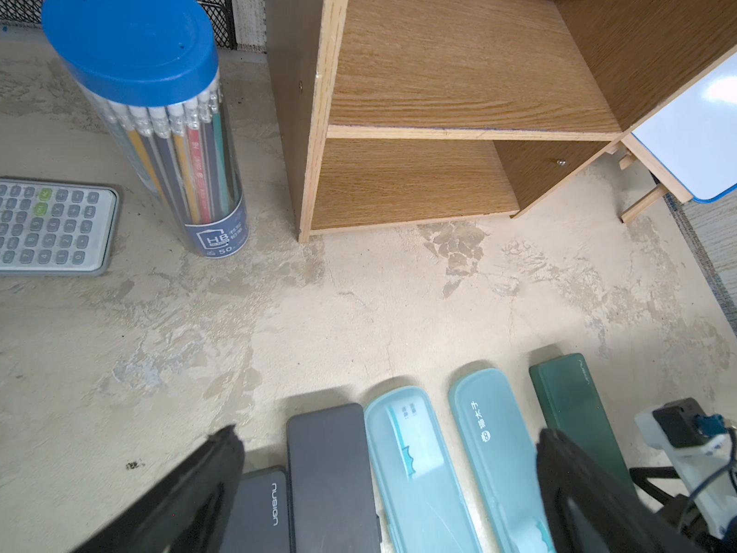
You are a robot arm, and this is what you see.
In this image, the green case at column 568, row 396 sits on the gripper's right.
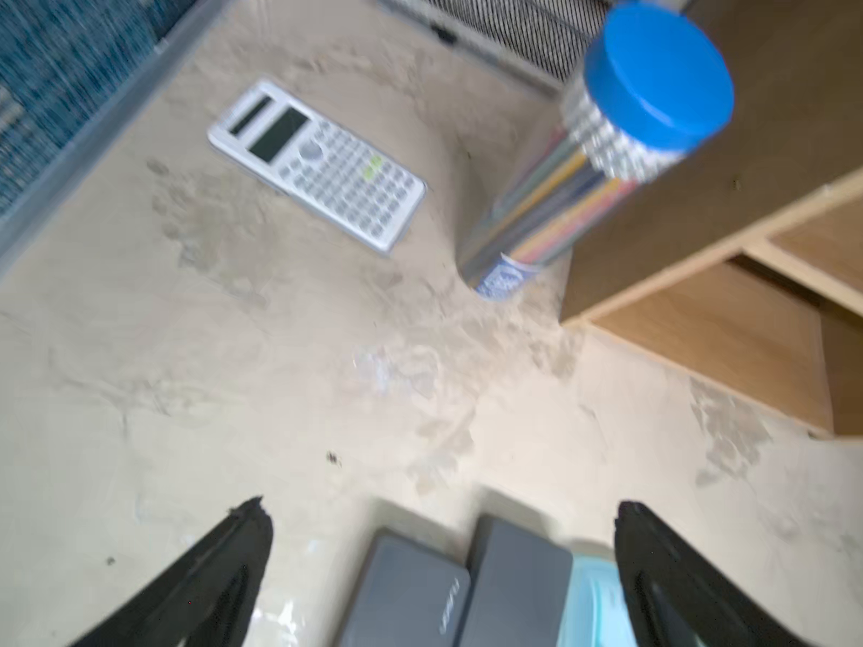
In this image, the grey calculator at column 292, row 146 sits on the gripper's left.
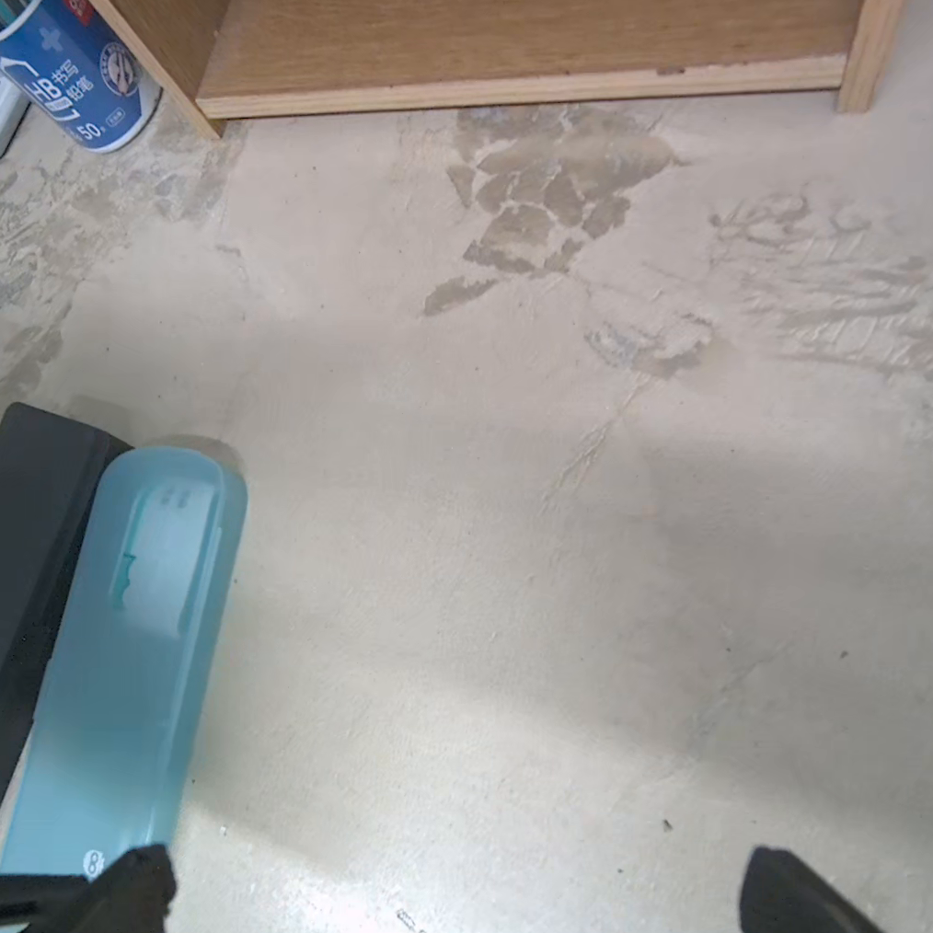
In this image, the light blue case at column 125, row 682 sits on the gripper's left.
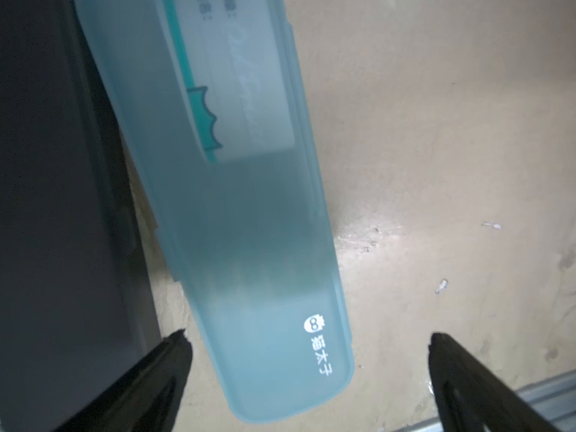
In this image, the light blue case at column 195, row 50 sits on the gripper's left.
